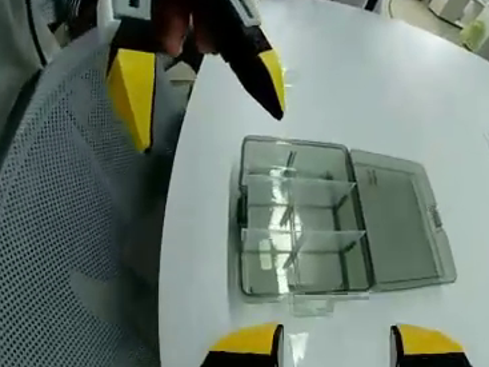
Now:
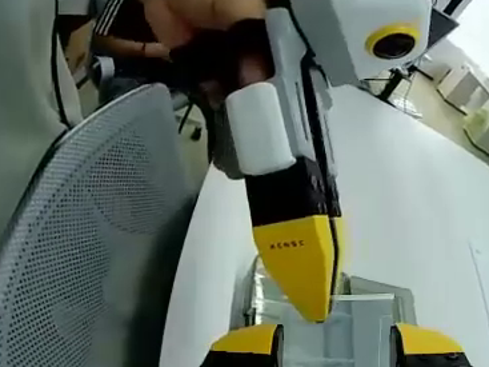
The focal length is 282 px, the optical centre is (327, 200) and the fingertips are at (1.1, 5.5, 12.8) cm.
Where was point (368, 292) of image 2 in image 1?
[375, 168]
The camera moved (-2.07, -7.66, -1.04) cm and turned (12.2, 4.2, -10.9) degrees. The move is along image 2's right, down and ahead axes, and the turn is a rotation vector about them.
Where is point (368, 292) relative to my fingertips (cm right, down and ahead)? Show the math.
Match in image 1: (375, 168)
Lens distortion: too large to triangulate
Depth ≈ 35.1 cm
Right of the camera ≈ 5.4 cm
Down from the camera ≈ 12.1 cm
Offset = (right, down, depth) - fingertips = (5.4, 12.1, 35.1) - (1.1, 5.5, 12.8) = (4.3, 6.6, 22.3) cm
Between the fingers? no
